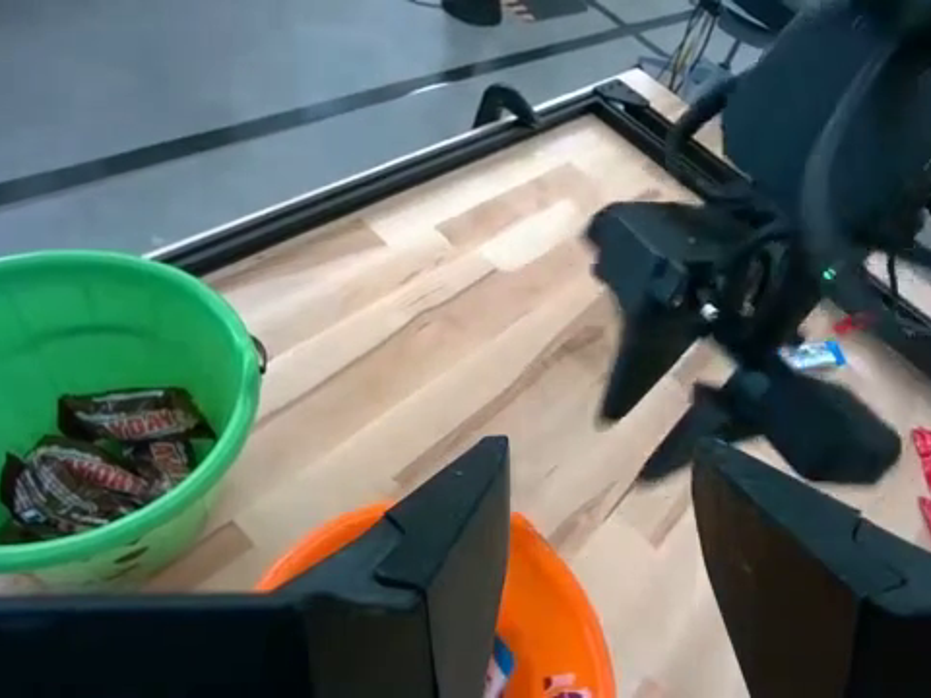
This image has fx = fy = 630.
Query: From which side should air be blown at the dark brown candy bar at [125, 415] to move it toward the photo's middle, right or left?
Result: left
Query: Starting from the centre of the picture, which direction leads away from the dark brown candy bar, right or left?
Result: right
